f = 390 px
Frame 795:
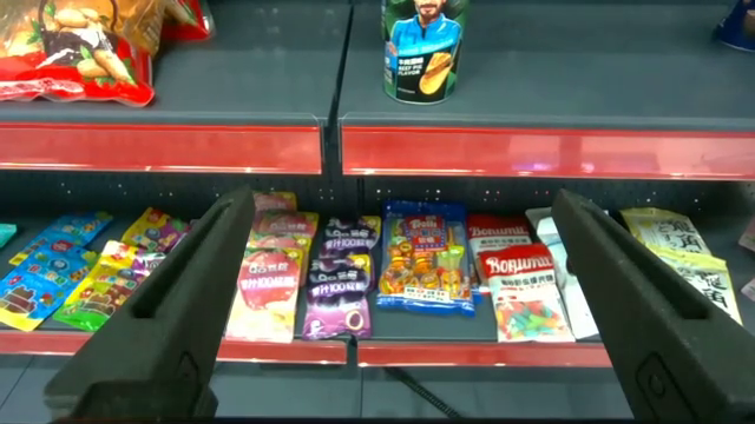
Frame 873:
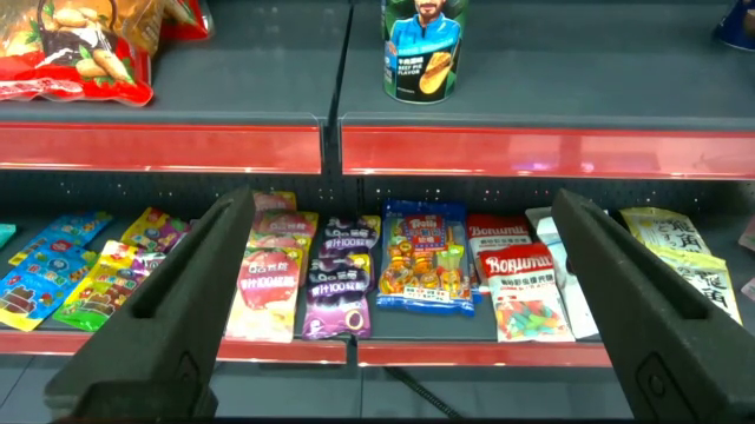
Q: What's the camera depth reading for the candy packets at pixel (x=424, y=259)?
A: 66.8 centimeters
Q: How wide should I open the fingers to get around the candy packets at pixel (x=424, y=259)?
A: 14.7 centimeters
